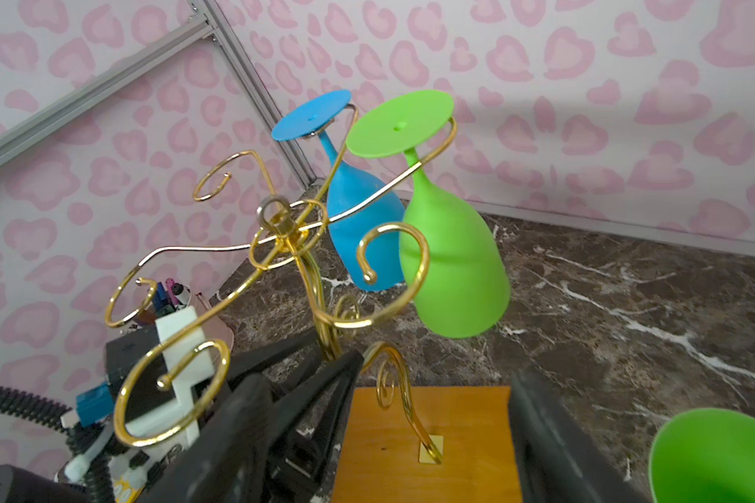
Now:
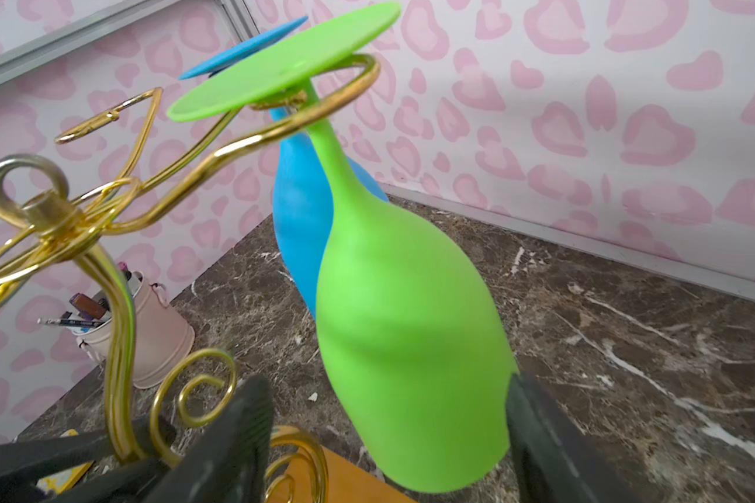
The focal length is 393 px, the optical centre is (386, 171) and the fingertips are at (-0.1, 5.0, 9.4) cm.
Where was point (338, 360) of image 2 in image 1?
[437, 274]
